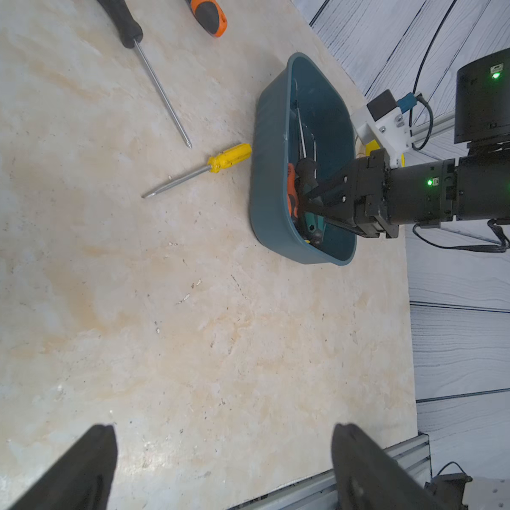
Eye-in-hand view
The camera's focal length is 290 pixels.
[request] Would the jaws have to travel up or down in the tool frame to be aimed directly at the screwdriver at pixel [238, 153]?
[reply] up
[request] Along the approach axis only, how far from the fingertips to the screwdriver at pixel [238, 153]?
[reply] 294mm
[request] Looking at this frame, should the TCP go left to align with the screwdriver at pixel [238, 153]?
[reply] nope
